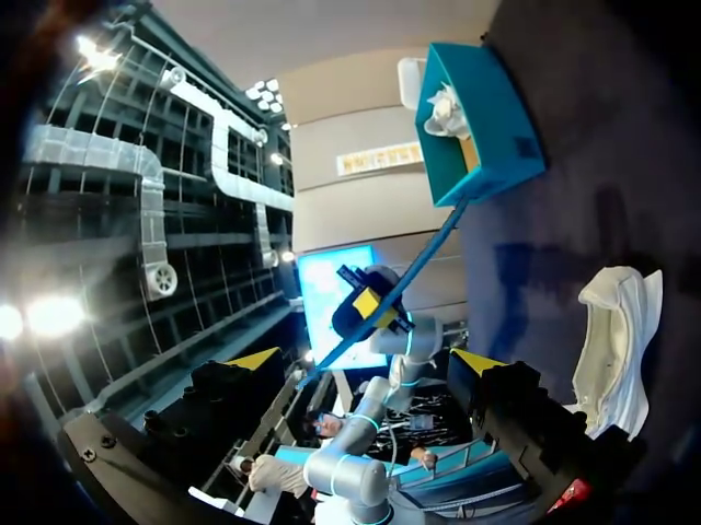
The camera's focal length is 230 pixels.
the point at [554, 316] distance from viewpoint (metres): 0.3
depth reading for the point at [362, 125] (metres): 2.1
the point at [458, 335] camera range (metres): 2.1
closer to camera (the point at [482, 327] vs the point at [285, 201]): point at [482, 327]
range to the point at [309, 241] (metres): 2.0
